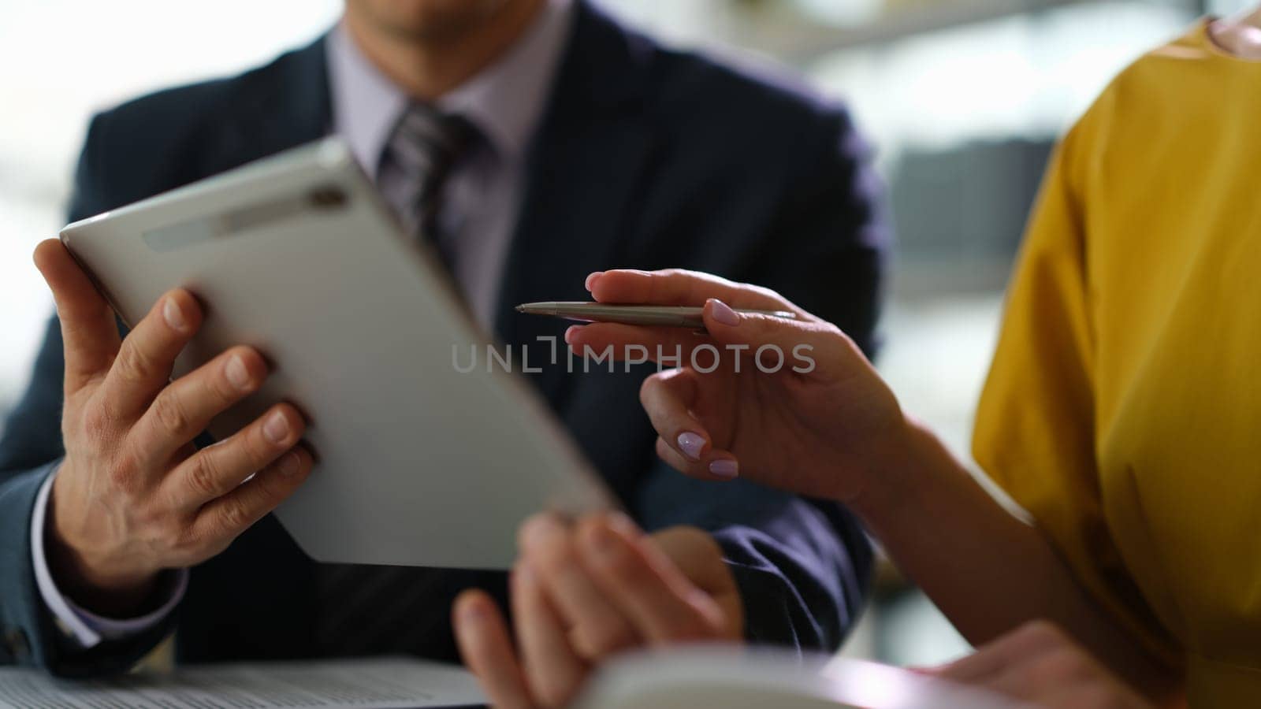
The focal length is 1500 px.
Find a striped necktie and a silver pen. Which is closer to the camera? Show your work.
Striped necktie: at (399, 588), depth ≈ 91.0 cm
Silver pen: at (630, 314), depth ≈ 68.8 cm
Compare the depths: 68.8 < 91.0
Answer: silver pen
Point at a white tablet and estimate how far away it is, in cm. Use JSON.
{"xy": [348, 358], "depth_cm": 62.1}
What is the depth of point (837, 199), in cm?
108.4
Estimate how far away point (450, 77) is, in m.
1.144
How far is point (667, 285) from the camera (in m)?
0.707
